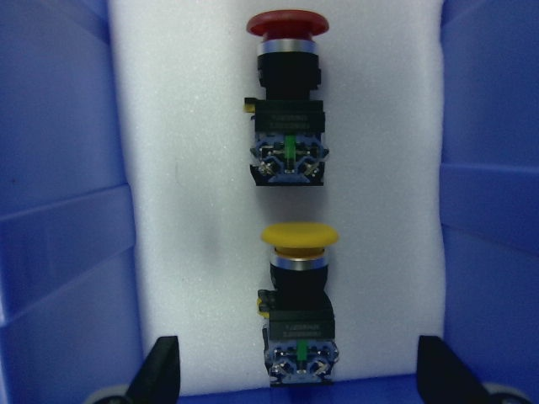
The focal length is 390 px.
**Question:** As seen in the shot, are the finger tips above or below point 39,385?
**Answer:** above

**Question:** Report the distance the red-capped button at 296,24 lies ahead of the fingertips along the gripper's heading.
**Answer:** 3 cm

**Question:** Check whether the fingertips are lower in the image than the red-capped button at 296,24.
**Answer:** yes

